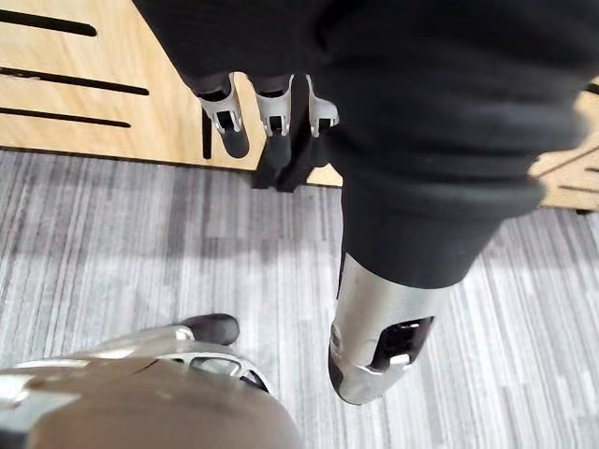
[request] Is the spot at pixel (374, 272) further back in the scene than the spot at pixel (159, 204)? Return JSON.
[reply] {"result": false}
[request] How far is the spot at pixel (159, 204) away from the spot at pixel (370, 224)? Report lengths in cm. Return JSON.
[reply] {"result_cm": 62.9}
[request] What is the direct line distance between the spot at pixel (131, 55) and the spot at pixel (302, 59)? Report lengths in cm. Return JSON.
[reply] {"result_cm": 37.6}
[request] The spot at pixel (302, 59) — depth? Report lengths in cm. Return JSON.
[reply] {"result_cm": 6.6}
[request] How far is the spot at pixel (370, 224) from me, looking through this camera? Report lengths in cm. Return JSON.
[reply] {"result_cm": 7.3}
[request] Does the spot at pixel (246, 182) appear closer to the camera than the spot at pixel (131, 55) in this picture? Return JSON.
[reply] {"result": false}
